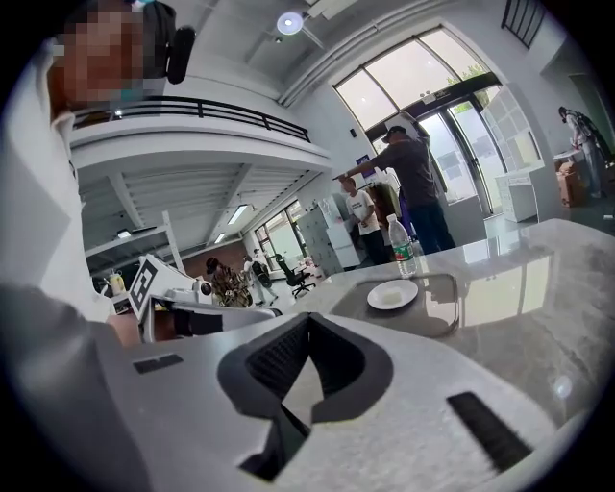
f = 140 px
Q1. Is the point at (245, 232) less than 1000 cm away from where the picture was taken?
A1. Yes.

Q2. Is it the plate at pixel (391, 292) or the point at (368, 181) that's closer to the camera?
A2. The nearer one is the plate at pixel (391, 292).

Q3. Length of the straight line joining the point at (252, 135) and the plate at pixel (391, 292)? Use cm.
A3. It comes to 253 cm.

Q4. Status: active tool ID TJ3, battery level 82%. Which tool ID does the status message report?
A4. TJ3.

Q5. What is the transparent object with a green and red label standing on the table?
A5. A plastic bottle.

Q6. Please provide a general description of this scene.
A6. The photo shows a bright, high-ceilinged indoor space with an upper balcony, large windows and glass doors, and several people in the background. In the foreground, a gripper with dark jaws is positioned at a glossy grey table that holds a tray, a dish and a bottle. A person whose face is blurred is close to the camera on the left.

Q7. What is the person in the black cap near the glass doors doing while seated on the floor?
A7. That person is standing, not seated, with an arm extended.

